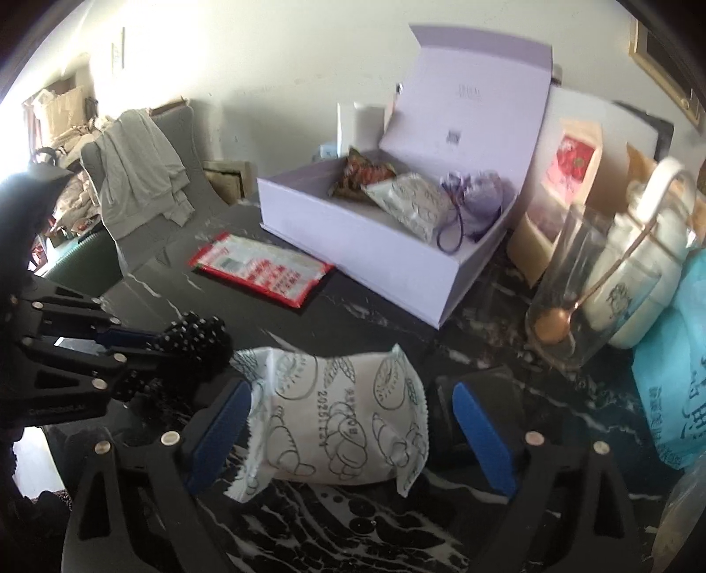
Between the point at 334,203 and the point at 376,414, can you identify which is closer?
the point at 376,414

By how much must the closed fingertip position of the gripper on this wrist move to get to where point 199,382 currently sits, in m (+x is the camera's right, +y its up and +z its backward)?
(-0.104, -0.016, -0.028)

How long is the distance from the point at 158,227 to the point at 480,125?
0.90m

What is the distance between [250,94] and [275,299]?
842mm

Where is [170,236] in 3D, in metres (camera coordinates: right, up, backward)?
(-0.592, 0.227, -0.724)

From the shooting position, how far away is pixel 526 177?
271 mm

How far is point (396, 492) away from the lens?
117mm

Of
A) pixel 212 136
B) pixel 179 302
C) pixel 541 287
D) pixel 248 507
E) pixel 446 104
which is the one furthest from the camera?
pixel 212 136

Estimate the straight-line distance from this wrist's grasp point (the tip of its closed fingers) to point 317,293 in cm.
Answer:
10.7

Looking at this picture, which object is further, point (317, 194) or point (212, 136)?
point (212, 136)

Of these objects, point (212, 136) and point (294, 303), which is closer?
point (294, 303)

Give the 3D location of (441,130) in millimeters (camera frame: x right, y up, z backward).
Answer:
(130, 252, -316)

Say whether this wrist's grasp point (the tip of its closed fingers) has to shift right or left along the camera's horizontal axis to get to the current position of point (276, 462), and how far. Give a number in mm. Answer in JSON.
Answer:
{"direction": "left", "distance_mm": 35}

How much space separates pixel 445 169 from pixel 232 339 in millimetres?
340

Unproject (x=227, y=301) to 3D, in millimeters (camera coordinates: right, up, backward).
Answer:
(-104, 3, -212)

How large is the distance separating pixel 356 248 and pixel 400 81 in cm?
53.7

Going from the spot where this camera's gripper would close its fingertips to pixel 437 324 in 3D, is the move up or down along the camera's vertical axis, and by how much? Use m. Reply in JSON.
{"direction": "up", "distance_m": 0.022}

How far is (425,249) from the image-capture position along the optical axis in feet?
0.56

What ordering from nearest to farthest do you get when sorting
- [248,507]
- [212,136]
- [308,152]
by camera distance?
[248,507] → [308,152] → [212,136]

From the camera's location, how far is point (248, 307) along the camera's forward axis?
0.21 metres

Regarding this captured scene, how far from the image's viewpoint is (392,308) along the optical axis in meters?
0.21

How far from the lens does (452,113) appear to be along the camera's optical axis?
0.30m

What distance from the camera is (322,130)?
0.63m

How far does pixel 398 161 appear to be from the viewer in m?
0.37

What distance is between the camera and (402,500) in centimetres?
11.4

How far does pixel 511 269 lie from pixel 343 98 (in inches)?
23.59

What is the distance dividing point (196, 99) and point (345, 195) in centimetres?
99.9
